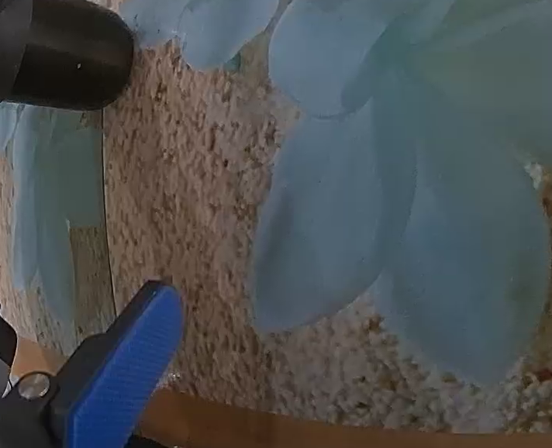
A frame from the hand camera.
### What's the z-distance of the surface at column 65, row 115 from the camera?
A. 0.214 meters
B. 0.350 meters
B

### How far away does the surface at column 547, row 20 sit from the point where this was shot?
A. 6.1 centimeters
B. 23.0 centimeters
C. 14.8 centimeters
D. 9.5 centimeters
C

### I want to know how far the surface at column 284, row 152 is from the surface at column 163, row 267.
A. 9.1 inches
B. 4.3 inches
B

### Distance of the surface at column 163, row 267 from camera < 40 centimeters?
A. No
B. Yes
B

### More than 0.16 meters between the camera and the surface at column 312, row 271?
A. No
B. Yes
B

